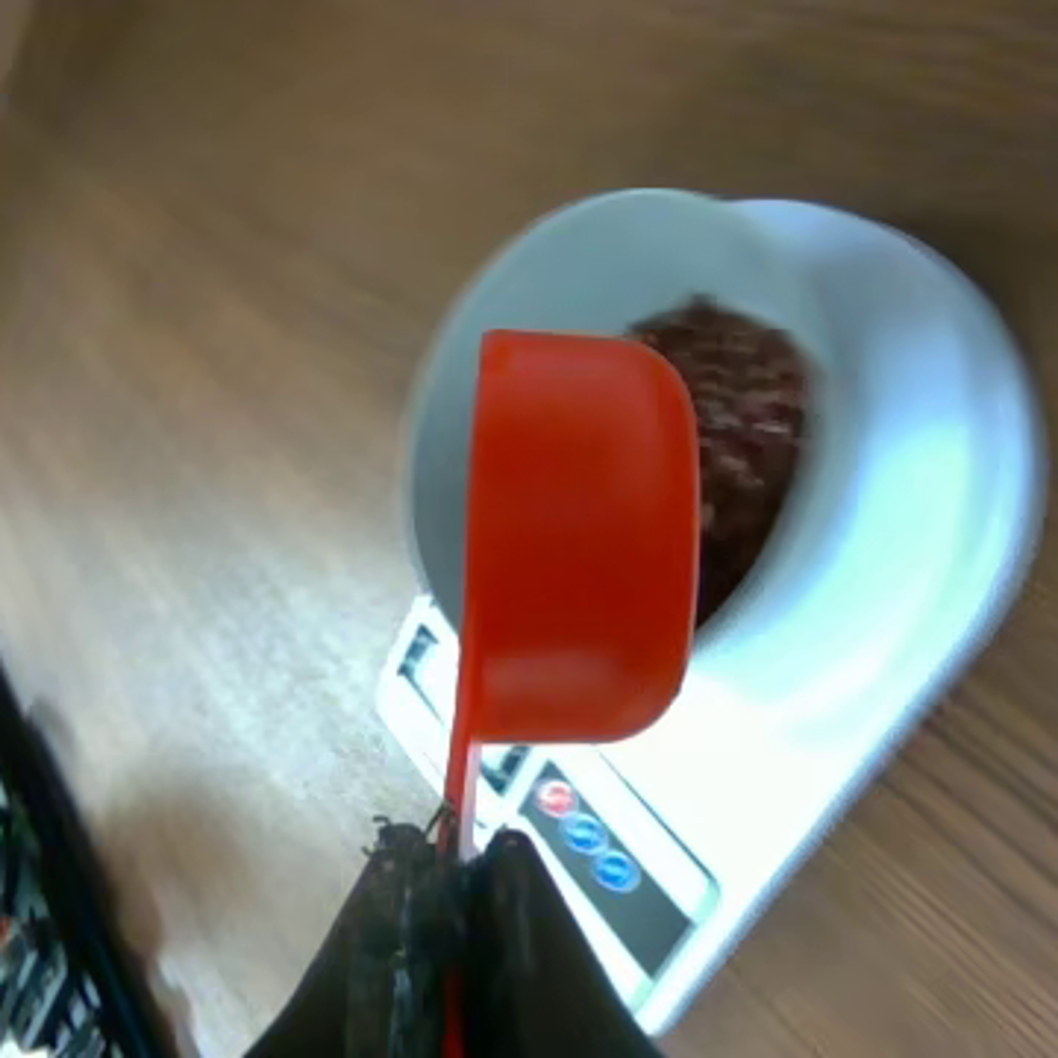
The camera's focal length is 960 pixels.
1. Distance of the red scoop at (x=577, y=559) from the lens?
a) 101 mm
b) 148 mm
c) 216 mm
a
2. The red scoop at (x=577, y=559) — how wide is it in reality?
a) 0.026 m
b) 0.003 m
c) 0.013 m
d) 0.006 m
a
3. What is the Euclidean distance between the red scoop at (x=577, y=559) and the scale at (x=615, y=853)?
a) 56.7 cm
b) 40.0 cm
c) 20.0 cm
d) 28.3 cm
c
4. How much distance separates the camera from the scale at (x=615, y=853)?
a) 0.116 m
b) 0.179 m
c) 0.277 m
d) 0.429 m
c
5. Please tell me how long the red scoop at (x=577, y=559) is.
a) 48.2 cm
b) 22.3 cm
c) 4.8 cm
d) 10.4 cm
c
